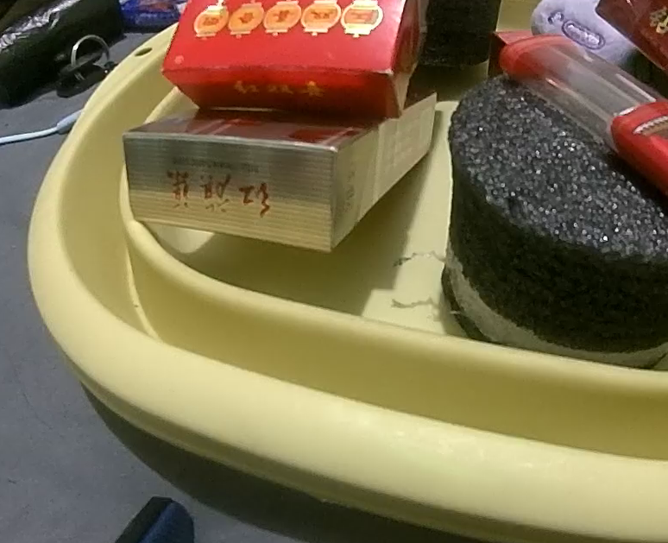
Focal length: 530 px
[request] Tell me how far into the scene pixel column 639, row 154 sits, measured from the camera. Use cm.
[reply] I'd estimate 8.3 centimetres.
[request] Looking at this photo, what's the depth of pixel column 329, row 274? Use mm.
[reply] It's about 136 millimetres away.
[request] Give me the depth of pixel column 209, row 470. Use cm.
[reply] Depth: 10.9 centimetres.
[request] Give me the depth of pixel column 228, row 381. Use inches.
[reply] I'd say 3.0 inches.
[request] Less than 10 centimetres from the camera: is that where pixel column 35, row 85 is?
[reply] No.
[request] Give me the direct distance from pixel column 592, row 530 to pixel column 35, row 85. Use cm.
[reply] Around 31.8 centimetres, point to point.
